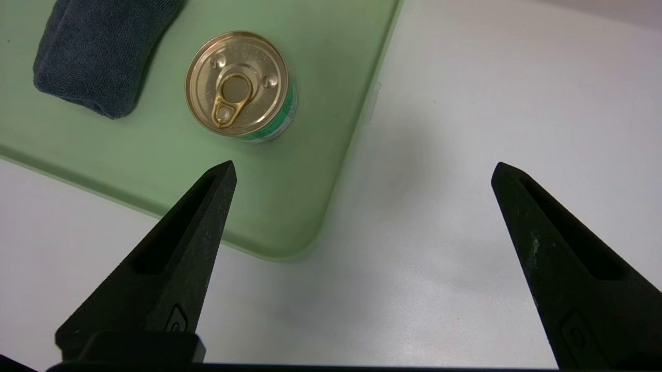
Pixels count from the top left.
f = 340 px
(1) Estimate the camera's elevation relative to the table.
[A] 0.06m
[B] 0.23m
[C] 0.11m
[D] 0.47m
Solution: B
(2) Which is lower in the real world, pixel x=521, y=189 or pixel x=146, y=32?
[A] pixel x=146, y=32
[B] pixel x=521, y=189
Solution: A
